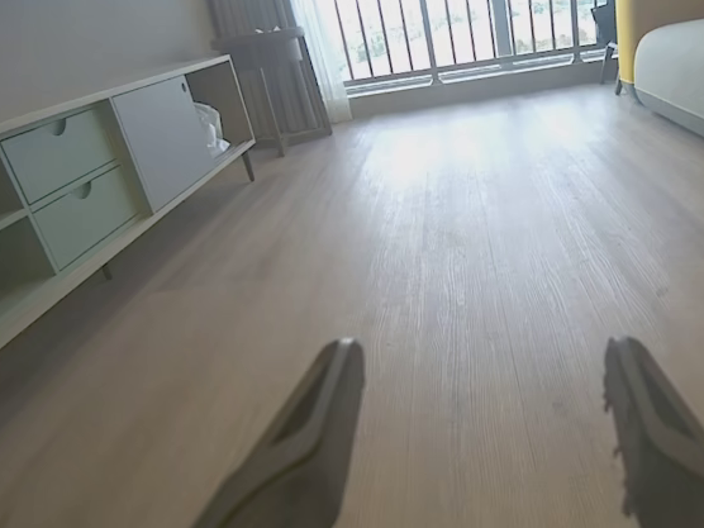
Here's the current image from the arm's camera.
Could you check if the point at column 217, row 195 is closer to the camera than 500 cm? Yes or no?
yes
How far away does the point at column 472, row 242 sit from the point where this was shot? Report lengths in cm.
Roughly 154.4 cm from the viewpoint.
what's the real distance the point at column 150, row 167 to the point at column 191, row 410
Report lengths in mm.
Just about 792 mm.
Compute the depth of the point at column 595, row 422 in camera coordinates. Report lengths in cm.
Close to 83.5 cm.
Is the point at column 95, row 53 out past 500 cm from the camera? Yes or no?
no
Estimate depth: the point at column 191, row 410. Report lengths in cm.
The depth is 115.8 cm.
